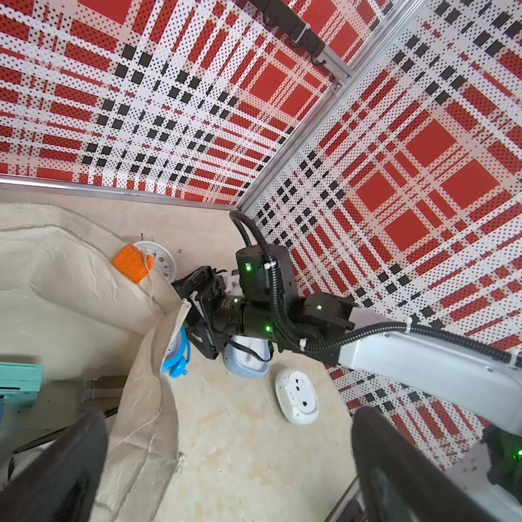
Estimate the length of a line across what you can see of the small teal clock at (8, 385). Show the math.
Actual span ≈ 5.0 cm
Edge pixels: (8, 405), (10, 362)
Span in the image = √((10 - 8)² + (405 - 362)²) = 43 px
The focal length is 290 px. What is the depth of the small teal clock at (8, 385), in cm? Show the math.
Depth = focal length × actual span / span in the image = 290 × 5.0 / 43 = 33.7 cm
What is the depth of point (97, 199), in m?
0.633
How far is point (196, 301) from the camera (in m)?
0.483
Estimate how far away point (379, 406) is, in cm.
73.5
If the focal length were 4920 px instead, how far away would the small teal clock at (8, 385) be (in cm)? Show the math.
Depth = focal length × actual span / span in the image = 4920 × 5.0 / 43 = 572.1 cm
